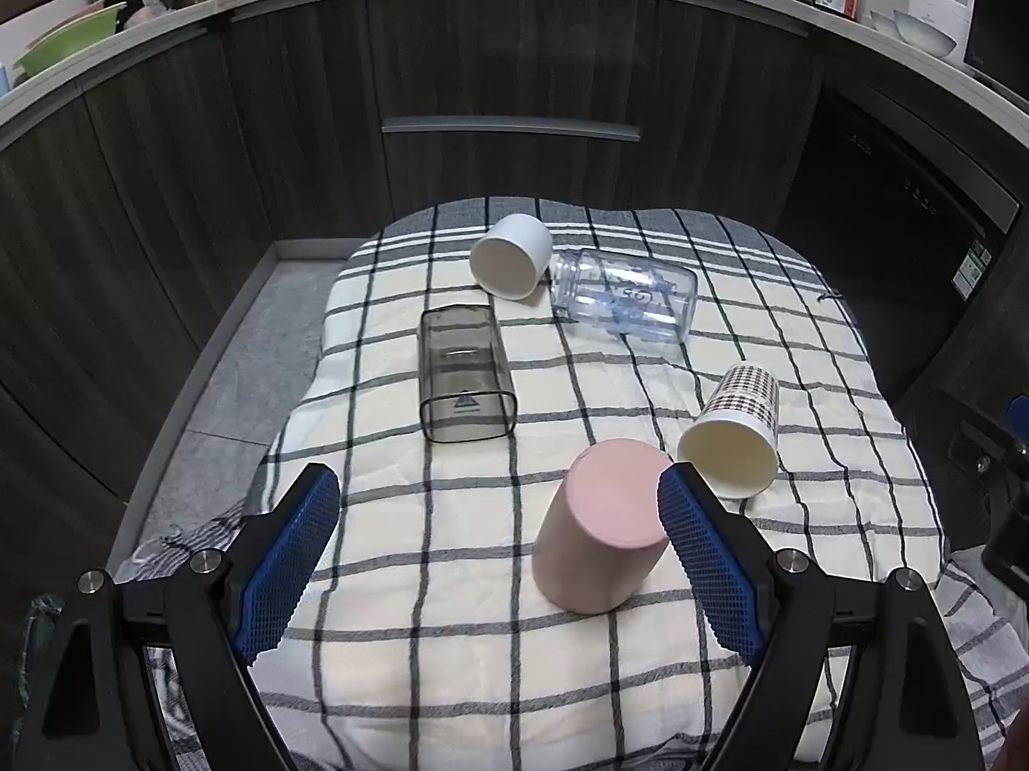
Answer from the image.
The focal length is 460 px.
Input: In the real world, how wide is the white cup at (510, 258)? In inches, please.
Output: about 2.5 inches
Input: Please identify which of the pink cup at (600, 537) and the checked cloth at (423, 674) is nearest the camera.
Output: the pink cup
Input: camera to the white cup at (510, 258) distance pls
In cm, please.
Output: about 40.7 centimetres
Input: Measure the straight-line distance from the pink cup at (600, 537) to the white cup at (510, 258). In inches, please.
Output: about 11.1 inches
